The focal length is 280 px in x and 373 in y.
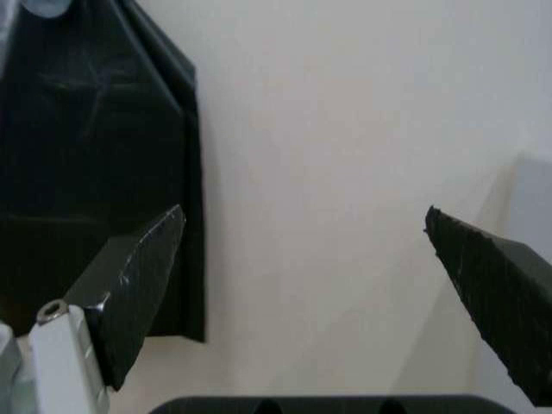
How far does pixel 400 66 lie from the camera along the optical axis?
0.361 metres

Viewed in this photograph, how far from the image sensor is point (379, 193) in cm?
39.1

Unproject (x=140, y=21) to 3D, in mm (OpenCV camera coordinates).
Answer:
(-154, -164, 319)

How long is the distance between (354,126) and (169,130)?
23.7cm

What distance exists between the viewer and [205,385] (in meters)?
0.450

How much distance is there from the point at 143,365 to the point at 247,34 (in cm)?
40.7

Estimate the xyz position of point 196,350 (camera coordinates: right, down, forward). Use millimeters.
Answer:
(-122, 167, 439)

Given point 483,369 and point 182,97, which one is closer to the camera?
point 182,97

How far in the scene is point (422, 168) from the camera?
1.262 feet

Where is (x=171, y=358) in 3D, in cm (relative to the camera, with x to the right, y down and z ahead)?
(-16.3, 17.7, 44.1)

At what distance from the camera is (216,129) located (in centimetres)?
37.7

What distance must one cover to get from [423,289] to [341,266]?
12.9cm

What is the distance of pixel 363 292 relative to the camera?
0.419 metres

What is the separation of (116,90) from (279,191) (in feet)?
0.727

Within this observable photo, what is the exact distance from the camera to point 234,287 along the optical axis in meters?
0.418

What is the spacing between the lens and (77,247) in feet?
1.221

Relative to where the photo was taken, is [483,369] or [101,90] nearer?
[101,90]

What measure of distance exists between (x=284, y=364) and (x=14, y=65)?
46.1 centimetres

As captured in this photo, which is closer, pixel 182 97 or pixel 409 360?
pixel 182 97

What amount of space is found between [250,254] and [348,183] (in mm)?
159

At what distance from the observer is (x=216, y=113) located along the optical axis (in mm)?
373
